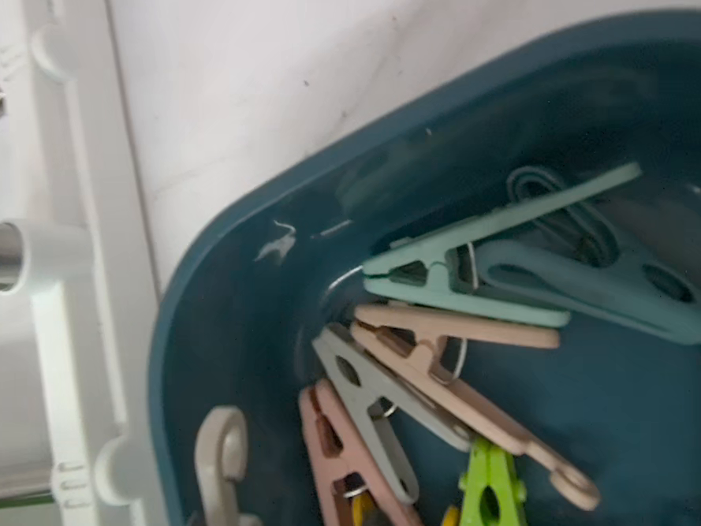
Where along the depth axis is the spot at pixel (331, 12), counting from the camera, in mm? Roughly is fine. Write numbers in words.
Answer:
one hundred eighty-six millimetres
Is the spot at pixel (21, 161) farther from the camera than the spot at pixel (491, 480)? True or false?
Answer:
true
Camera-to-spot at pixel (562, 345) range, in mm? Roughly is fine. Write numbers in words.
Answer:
one hundred fifty-two millimetres
